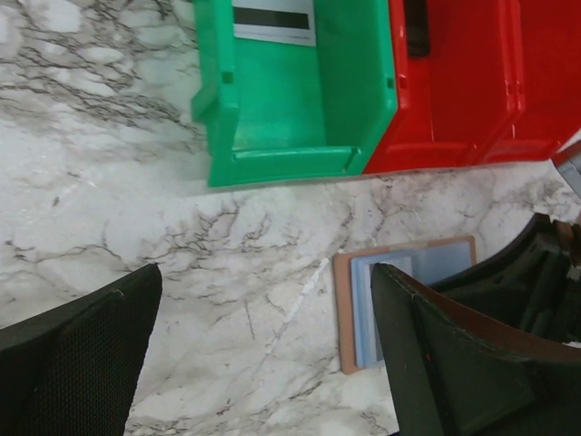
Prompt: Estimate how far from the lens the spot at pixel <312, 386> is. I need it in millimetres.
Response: 326 mm

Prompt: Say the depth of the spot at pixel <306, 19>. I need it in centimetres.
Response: 31.8 cm

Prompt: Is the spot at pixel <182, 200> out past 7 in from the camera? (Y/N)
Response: Y

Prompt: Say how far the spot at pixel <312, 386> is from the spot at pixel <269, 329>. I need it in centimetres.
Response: 6.6 cm

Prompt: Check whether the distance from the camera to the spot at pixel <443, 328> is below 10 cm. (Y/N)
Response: Y

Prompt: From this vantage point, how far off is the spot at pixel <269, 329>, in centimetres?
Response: 30.8 cm

